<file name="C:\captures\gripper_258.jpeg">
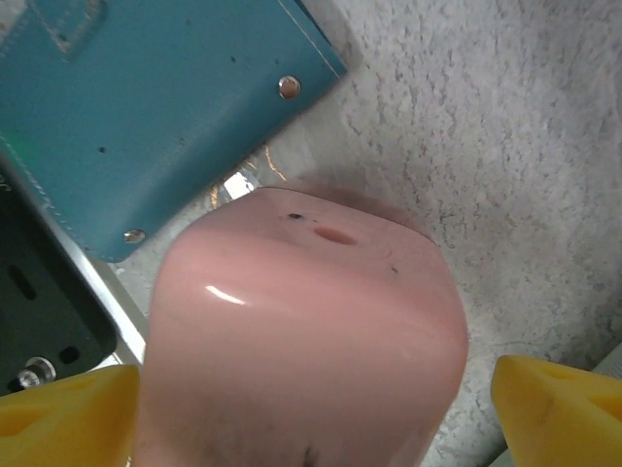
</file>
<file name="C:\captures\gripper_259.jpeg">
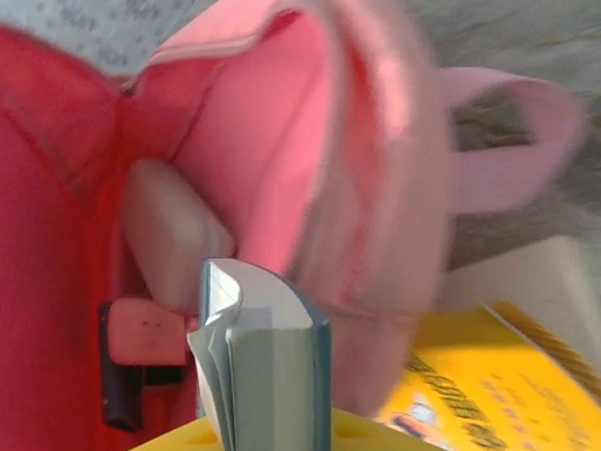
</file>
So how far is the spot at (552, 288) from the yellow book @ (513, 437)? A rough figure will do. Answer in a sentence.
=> It's about 69 mm.
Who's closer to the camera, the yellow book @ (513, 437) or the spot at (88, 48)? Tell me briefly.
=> The yellow book @ (513, 437).
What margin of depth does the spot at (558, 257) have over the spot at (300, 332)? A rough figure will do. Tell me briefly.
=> About 175 mm further away.
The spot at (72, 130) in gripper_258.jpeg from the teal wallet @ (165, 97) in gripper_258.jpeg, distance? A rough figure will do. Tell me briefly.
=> approx 35 mm
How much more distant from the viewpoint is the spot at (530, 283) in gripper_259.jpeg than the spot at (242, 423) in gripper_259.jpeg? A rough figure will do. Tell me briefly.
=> About 182 mm further away.
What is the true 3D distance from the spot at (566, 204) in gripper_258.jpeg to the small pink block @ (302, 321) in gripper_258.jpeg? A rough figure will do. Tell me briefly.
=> 103 mm
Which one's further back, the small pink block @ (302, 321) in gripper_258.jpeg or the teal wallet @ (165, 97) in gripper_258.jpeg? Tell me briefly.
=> The teal wallet, by depth.
